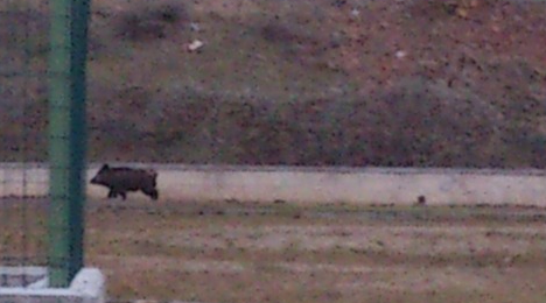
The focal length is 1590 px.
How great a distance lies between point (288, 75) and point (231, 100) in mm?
1728

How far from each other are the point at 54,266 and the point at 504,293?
948cm

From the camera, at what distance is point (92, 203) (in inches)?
1213

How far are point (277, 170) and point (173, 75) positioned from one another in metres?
5.69

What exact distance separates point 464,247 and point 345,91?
568 inches

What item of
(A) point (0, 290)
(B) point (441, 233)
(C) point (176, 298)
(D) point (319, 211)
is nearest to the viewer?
(A) point (0, 290)

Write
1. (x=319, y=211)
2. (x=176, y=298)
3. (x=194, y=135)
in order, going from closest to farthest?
(x=176, y=298) < (x=319, y=211) < (x=194, y=135)

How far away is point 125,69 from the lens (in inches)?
1447

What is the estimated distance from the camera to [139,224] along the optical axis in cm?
2605

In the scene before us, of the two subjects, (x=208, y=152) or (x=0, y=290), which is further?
(x=208, y=152)

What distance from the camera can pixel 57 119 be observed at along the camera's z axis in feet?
26.6

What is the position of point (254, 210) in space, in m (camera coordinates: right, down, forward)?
(-0.34, 1.10, 29.76)

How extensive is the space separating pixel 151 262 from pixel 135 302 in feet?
14.3

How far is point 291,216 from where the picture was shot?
92.9 ft

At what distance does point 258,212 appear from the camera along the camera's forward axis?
29.1m

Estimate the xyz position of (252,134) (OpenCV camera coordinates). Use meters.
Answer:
(-0.45, -0.37, 35.09)

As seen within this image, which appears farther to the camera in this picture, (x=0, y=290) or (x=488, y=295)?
(x=488, y=295)

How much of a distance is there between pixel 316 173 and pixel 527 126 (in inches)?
249

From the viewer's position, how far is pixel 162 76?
36550 mm

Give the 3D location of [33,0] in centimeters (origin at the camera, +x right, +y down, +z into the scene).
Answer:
(-158, -99, 1046)

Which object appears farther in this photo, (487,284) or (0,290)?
(487,284)

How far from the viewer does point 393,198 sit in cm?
3199

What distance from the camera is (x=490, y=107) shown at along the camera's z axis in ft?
120
